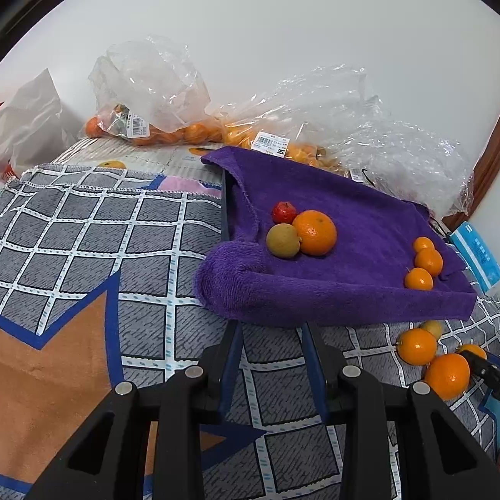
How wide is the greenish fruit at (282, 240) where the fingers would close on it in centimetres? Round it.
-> 3 cm.
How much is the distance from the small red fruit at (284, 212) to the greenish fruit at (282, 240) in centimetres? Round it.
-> 5 cm.
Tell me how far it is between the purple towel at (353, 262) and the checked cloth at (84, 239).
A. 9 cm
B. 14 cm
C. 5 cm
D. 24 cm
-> D
